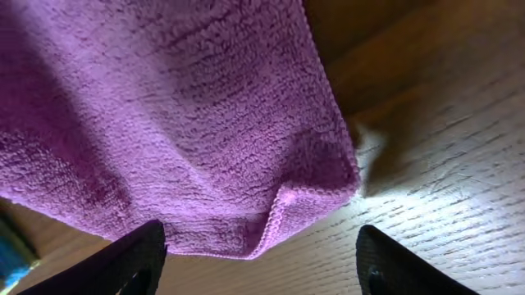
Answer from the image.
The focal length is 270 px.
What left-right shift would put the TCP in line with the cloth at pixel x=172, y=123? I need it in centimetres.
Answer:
3.7 centimetres to the left
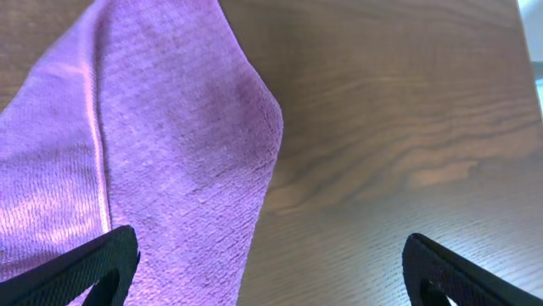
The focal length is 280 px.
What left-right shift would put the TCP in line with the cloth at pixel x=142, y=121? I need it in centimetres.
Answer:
9.9 centimetres to the left
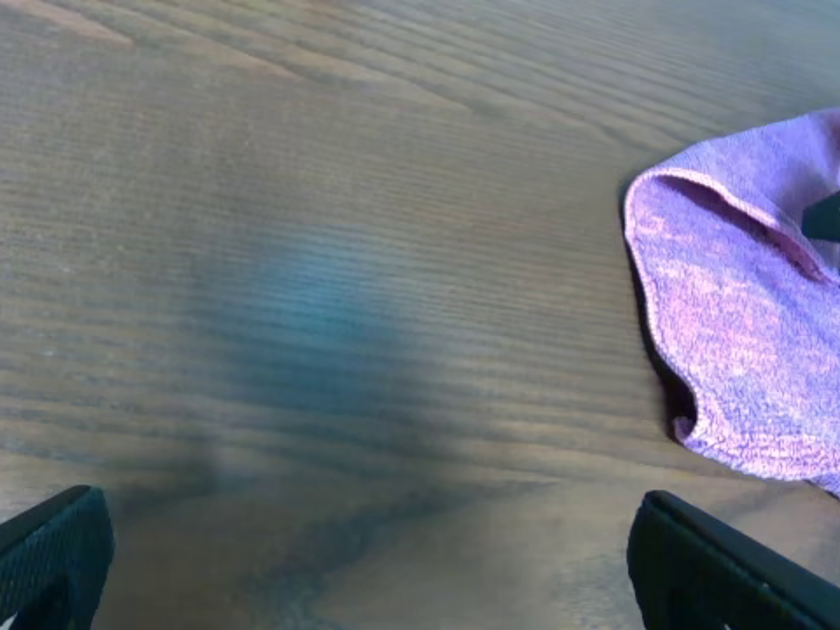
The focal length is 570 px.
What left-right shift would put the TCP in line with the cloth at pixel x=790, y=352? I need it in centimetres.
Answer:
19.9 centimetres to the right
